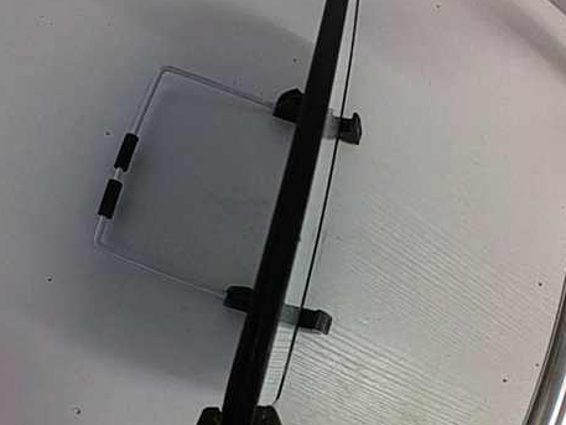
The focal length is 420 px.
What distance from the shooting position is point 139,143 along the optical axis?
305 millimetres

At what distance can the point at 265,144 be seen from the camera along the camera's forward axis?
33.0cm

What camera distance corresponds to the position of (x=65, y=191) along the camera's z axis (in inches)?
11.03

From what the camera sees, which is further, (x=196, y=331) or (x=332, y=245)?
(x=332, y=245)

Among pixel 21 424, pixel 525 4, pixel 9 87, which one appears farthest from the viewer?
pixel 525 4

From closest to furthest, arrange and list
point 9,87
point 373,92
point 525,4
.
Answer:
point 9,87 → point 373,92 → point 525,4

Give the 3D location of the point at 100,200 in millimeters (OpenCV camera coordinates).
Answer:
(-131, -9, 285)

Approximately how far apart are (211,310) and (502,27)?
495 mm

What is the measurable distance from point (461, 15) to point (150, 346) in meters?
0.492

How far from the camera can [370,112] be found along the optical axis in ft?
1.195

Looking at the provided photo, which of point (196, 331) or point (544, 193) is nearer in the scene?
point (196, 331)

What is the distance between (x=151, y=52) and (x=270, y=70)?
0.105 metres

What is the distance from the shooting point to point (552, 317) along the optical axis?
34.7 cm

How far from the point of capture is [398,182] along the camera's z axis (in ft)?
1.140

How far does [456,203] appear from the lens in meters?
0.356

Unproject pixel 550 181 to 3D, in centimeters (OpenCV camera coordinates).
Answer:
(29.4, -3.2, 40.0)

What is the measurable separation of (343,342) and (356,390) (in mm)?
37

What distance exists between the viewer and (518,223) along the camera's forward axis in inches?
14.52

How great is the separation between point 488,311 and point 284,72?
0.898 feet

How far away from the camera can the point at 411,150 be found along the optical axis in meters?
0.362

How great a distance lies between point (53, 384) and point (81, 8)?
0.328 metres

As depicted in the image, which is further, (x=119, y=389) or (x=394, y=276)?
(x=394, y=276)

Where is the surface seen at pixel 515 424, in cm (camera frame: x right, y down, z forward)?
(21.1, 18.6, 30.5)
